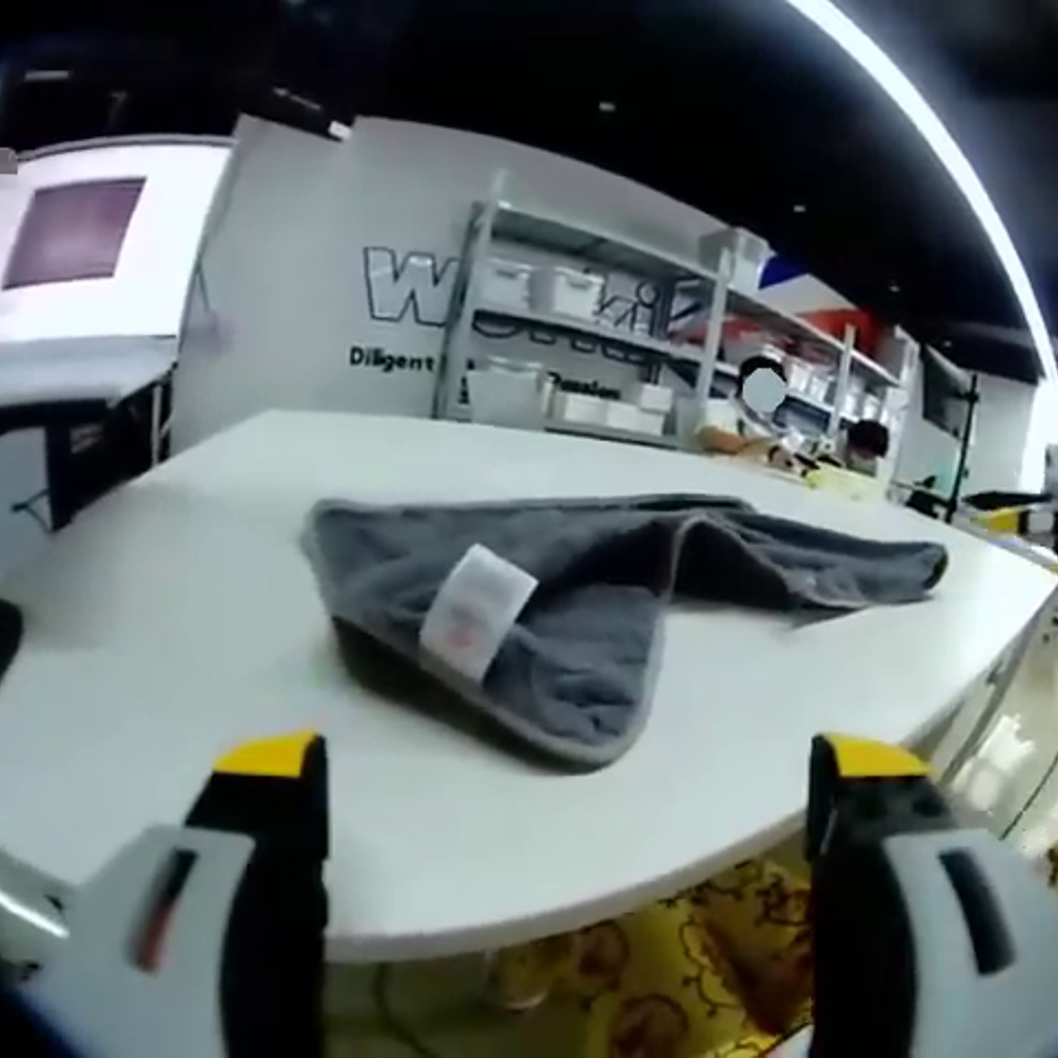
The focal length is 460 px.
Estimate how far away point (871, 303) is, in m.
4.042
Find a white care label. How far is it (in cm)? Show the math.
Pixel: (477, 611)
Edge pixels: (443, 664), (504, 559)
Size in the image = √((504 - 443)² + (664 - 559)²) = 121 px
Real size ≈ 4.7 cm
Depth = focal length · real size / size in the image = 460 · 4.7 / 121 = 17.9 cm
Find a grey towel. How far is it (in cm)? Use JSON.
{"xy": [600, 596], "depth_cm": 30.5}
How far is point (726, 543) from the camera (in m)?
0.336
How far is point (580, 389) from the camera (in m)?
3.066
